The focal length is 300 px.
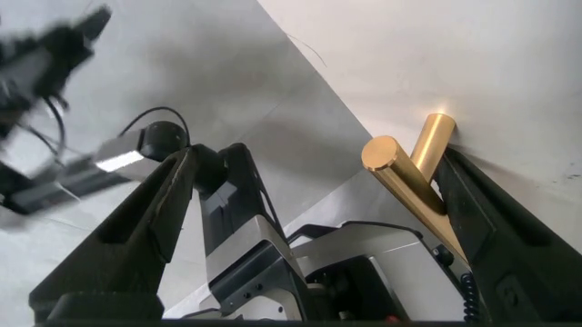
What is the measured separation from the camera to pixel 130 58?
65.1cm

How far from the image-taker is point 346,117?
83.1cm

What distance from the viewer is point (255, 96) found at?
74.4cm

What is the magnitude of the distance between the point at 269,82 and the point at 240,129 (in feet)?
0.540

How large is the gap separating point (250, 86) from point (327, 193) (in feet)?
1.642

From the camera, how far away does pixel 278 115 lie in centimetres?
79.3

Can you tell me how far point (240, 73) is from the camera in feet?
2.255

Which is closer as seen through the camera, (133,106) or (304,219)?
(133,106)

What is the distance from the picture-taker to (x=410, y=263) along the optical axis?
2.452 feet

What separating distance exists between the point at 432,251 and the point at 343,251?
0.217 metres

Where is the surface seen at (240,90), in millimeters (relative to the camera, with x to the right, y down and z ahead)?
(-120, -175, 722)

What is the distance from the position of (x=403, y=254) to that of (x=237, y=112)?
56.3cm

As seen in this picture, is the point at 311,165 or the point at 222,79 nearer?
the point at 222,79

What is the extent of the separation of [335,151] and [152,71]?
1.768 feet

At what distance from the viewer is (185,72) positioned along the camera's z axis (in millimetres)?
674

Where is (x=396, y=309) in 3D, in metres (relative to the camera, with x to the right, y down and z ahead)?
(0.242, 0.336, 0.681)

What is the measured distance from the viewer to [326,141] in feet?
2.892

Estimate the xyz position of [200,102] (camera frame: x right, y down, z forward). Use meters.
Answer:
(-0.223, -0.151, 0.744)

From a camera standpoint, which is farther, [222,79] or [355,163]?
[355,163]

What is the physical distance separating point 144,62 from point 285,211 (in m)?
0.666

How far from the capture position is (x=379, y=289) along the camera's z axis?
71.8 centimetres
